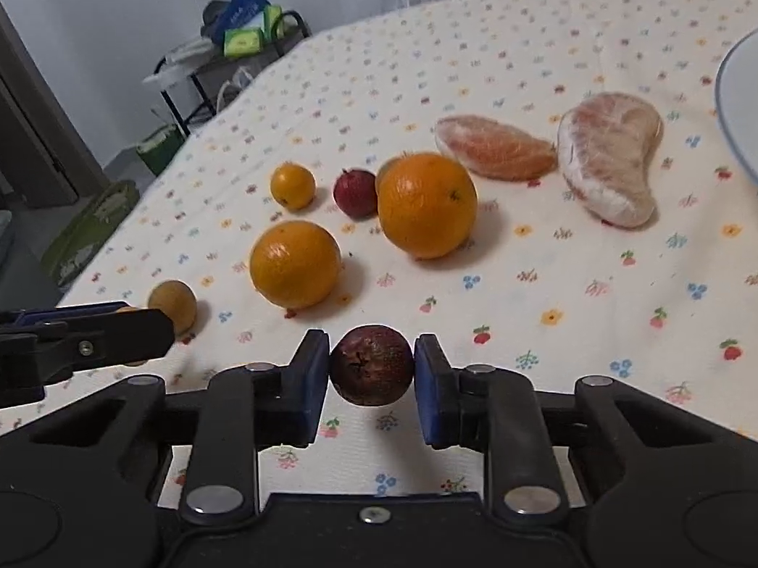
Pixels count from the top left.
If the camera's view of one object were obstructed by the other after lining them up, which would be getting obstructed, the small yellow fruit at column 293, row 185 or the dark fruit at column 373, row 365?
The small yellow fruit

Suppose we store range-from-camera for the small yellow fruit at column 293, row 185 and the dark fruit at column 373, row 365. Which gets the minimum of the two ranges, the small yellow fruit at column 293, row 185 or the dark fruit at column 373, row 365?
The dark fruit

